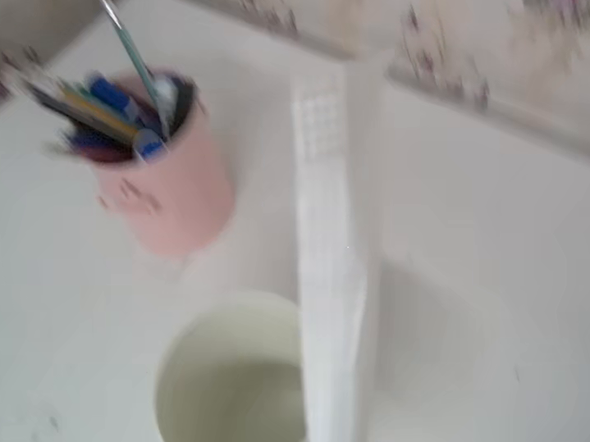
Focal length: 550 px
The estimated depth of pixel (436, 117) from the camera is 51.1 centimetres.
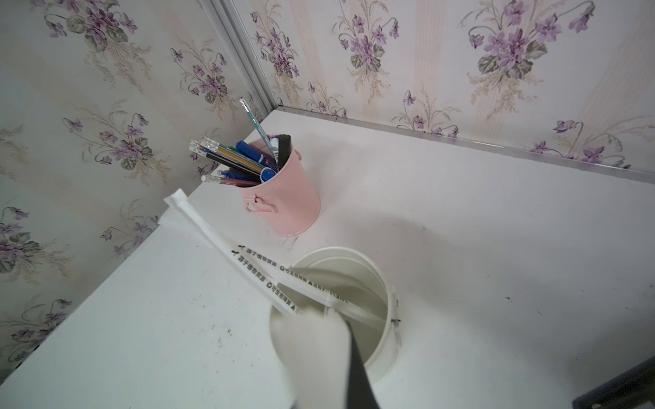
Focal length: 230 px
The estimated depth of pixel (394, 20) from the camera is 34.2 centimetres.
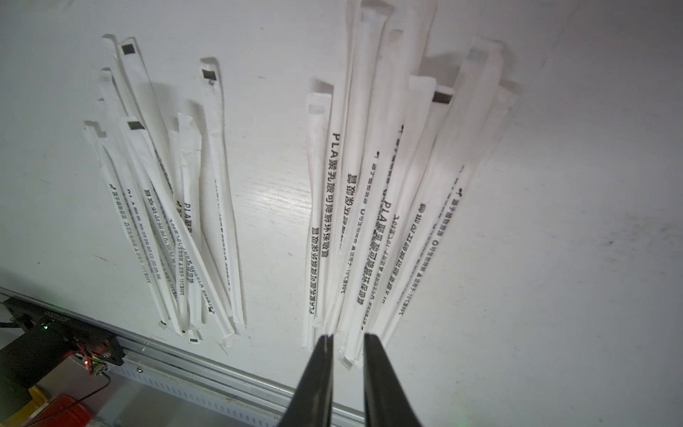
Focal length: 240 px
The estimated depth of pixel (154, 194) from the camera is 21.1 centimetres.
